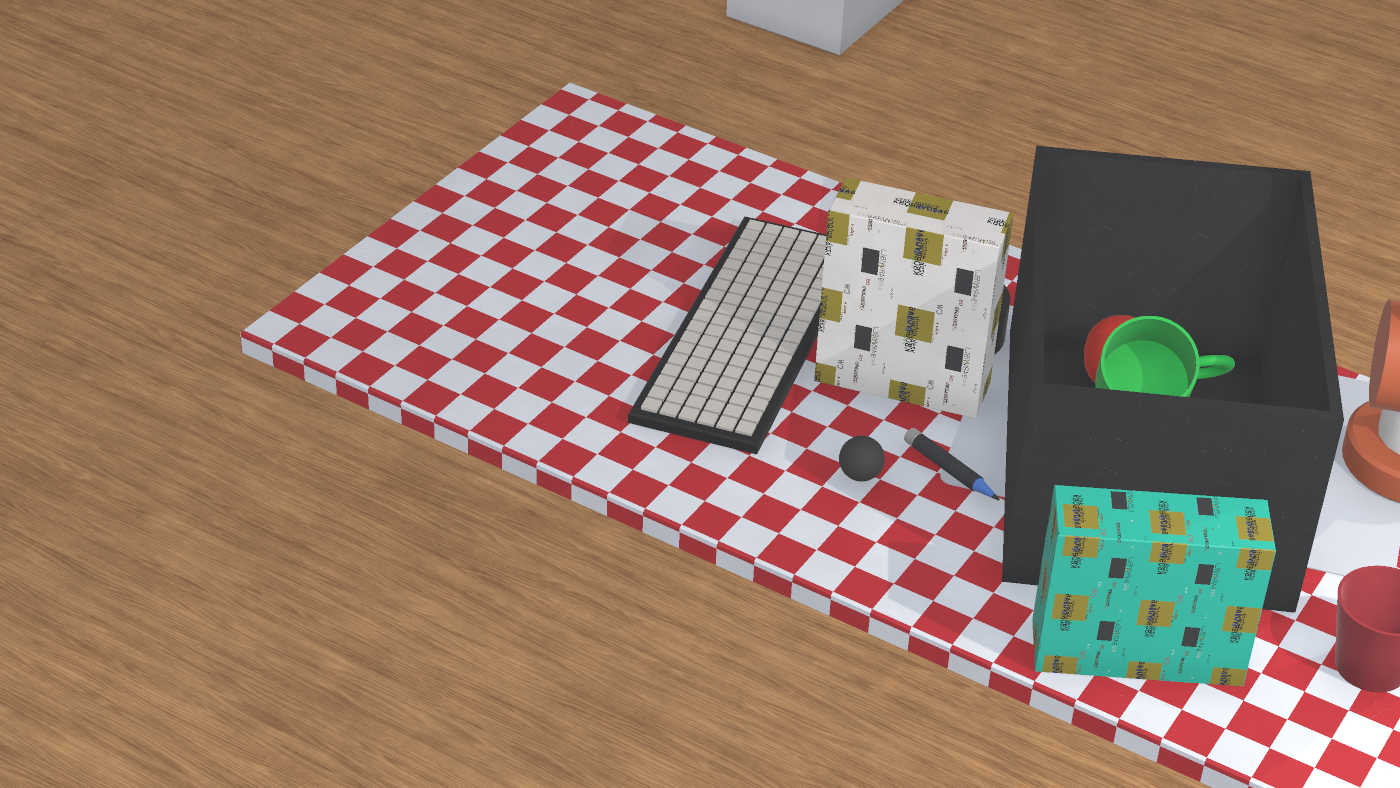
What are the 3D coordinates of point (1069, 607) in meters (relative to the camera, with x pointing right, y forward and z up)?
(0.310, 2.111, -0.179)

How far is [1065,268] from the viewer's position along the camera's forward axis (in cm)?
247.7

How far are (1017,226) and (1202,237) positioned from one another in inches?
54.42

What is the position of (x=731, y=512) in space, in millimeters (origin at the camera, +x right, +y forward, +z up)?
(29, 2308, -109)

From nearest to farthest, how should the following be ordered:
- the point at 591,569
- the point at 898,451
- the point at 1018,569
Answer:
the point at 1018,569
the point at 898,451
the point at 591,569

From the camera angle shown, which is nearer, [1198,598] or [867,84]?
[1198,598]

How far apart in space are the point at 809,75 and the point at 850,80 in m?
0.068

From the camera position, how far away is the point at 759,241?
8.596ft

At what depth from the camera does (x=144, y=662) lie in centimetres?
302.1

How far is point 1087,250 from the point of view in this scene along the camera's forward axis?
246.1cm

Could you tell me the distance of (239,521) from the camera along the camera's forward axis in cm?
322.6

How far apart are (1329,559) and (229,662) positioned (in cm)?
136.9

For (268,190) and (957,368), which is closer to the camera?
(957,368)

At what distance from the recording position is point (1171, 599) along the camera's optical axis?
2.098m

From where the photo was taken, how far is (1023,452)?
2.153 m

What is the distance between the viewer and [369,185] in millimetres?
3837

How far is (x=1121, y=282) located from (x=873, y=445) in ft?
1.103

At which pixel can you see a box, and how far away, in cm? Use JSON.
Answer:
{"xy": [911, 296], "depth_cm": 236.5}
